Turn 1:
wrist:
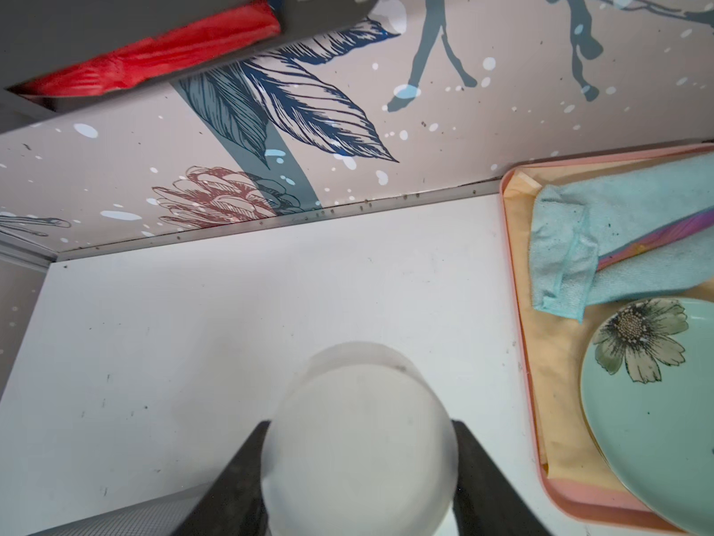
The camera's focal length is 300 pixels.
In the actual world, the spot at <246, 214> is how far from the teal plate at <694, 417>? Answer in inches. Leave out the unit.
24.6

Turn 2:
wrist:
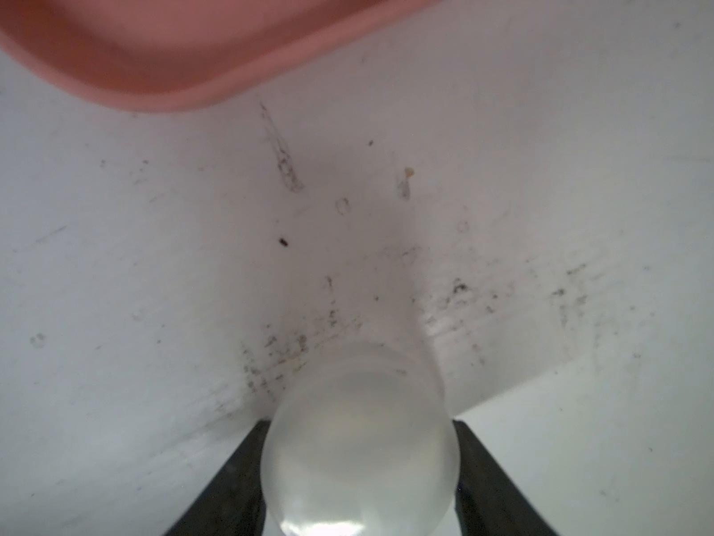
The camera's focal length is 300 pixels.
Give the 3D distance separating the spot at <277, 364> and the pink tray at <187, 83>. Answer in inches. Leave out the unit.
2.8

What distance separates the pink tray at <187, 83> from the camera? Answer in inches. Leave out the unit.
2.6

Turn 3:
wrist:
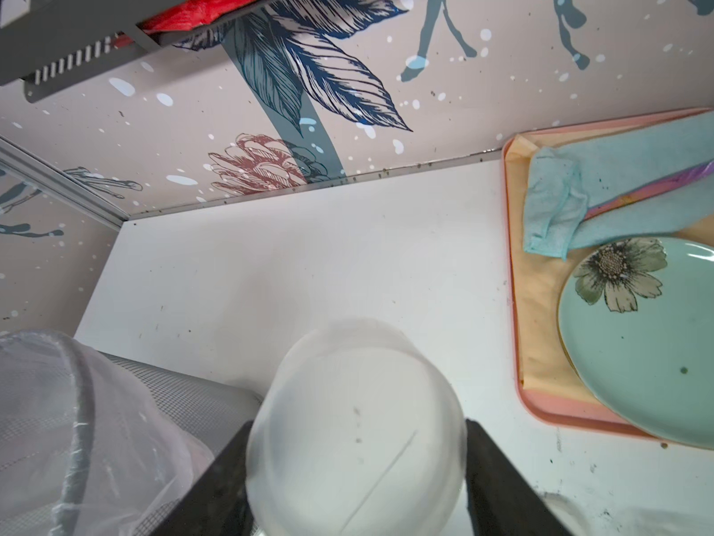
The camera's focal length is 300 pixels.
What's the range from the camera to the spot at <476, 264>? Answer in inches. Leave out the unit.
16.5

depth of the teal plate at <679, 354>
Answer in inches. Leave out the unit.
11.9

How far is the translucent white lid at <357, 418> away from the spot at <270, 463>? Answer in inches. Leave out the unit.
1.0

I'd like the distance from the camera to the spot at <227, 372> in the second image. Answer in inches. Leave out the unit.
3.6

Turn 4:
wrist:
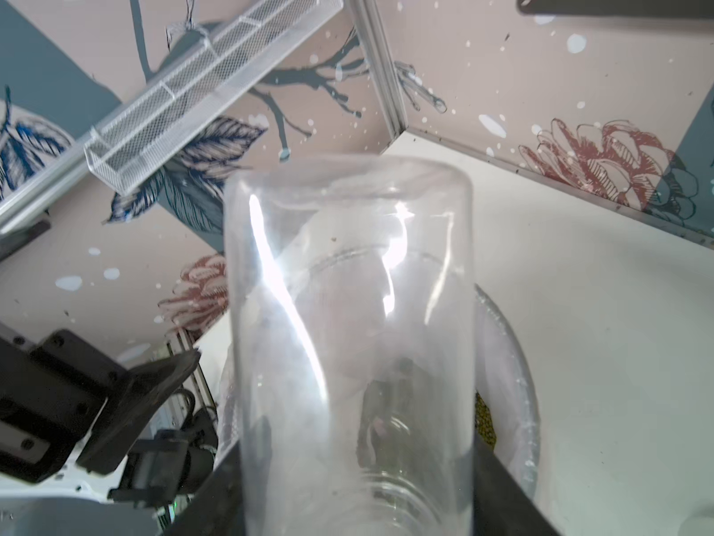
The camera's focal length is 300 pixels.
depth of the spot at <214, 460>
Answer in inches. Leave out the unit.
21.0

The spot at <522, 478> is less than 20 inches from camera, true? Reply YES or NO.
YES.

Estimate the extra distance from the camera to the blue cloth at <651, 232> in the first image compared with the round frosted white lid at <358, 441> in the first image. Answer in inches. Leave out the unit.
10.8

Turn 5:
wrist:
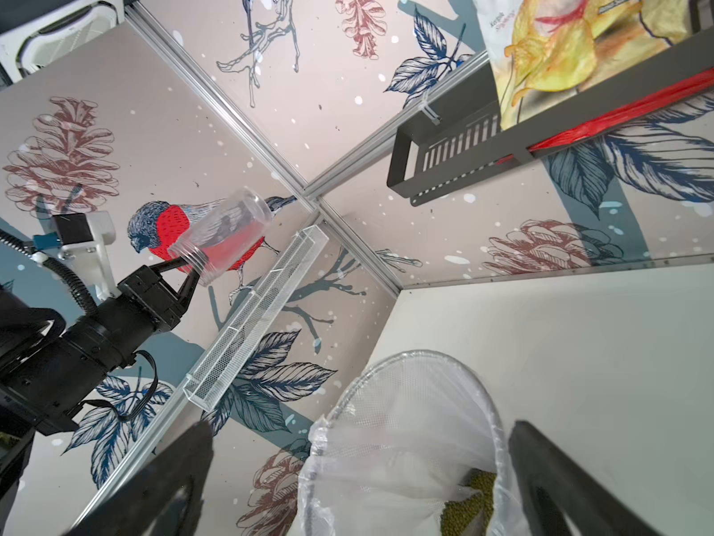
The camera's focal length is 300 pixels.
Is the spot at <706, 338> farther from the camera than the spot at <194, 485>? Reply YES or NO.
YES.

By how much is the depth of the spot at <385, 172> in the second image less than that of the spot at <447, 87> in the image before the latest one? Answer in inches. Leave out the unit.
21.1

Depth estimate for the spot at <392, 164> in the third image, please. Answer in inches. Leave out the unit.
22.1

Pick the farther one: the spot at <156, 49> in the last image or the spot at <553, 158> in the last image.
spot at <156, 49> in the last image

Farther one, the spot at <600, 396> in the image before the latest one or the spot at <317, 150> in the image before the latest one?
spot at <317, 150> in the image before the latest one

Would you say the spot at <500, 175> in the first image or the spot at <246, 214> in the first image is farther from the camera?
spot at <246, 214> in the first image

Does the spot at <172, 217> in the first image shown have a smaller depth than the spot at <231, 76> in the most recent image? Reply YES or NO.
YES.

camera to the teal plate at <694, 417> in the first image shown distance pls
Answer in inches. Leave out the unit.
11.3

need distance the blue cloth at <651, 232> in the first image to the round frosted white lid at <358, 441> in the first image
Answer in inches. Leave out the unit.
17.7

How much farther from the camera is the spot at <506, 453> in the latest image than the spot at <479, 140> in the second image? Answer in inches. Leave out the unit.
6.0

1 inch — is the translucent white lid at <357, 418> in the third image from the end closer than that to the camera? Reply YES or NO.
NO.

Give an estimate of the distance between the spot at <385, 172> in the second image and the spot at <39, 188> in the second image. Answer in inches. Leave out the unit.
3.3

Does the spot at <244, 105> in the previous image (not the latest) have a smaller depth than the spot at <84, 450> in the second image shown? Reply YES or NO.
NO.

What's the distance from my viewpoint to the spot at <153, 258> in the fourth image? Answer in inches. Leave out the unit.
24.2

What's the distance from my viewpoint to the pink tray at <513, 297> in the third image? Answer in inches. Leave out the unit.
14.7

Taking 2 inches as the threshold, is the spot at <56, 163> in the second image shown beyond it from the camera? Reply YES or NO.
YES.

